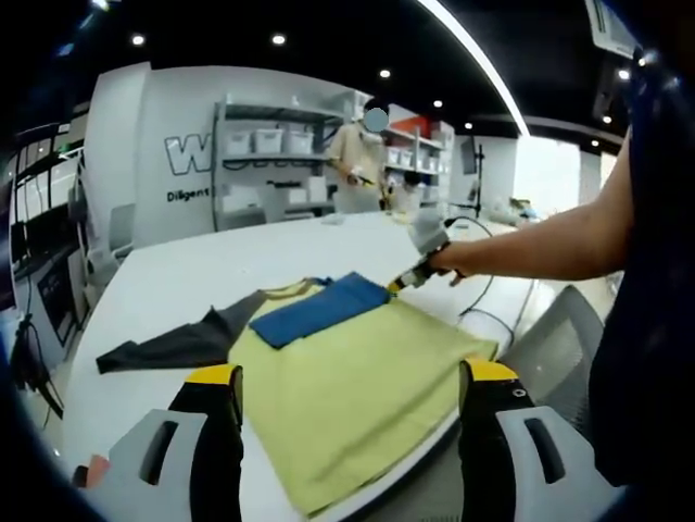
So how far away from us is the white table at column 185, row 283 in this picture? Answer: About 1.6 ft
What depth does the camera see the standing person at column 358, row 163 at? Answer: About 5.6 ft
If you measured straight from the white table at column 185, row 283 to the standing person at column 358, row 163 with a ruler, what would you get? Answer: About 5.0 ft
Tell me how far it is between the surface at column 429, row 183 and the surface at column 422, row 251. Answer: About 14.6 ft
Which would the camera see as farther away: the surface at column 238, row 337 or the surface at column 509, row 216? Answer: The surface at column 509, row 216
